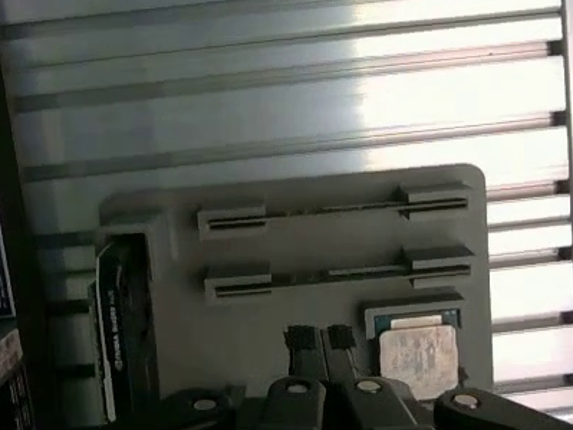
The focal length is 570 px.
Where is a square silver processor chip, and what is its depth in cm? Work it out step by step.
Location: (417, 354)
Endpoints: (381, 367), (457, 360)
Apparent size = sqrt((457 - 381)**2 + (367 - 360)**2) = 76 px
Real size ~ 4.3 cm
Depth = focal length * real size / apparent size = 570 * 4.3 / 76 = 32.2 cm
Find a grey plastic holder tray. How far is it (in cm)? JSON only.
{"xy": [252, 259], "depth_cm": 31.7}
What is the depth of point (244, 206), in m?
0.302
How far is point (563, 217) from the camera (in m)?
0.330
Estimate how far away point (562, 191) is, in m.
0.329
